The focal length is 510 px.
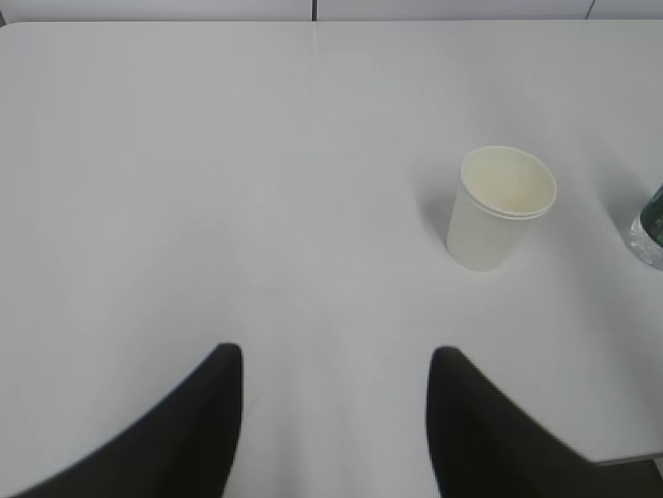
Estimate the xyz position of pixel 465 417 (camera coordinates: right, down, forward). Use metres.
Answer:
(0.024, 0.033, 0.092)

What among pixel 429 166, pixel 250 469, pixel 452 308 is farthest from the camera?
pixel 429 166

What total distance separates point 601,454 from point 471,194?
0.623 ft

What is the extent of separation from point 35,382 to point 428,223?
32.5 cm

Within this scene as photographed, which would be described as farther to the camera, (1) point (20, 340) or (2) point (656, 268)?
(2) point (656, 268)

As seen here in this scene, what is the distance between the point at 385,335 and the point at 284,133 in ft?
0.81

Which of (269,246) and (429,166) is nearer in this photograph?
(269,246)

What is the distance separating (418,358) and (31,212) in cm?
34.2

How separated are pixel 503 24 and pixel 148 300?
0.59 m

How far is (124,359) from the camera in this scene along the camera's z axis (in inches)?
14.03

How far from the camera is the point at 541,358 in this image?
377 mm

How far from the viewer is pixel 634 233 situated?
0.45 metres

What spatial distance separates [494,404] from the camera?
0.294 ft

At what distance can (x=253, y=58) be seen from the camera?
61.3 cm

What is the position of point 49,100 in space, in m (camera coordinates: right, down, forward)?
(-0.295, -0.138, 0.537)

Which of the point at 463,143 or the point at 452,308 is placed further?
the point at 463,143

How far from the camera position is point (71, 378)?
345mm

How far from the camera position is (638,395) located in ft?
1.19

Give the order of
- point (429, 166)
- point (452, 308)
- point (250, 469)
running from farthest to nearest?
point (429, 166) > point (452, 308) > point (250, 469)

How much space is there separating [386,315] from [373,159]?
180 millimetres

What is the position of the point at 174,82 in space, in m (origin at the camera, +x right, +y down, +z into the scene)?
(-0.175, -0.166, 0.571)

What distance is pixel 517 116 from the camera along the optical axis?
1.865 ft

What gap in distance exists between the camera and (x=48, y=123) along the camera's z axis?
512mm
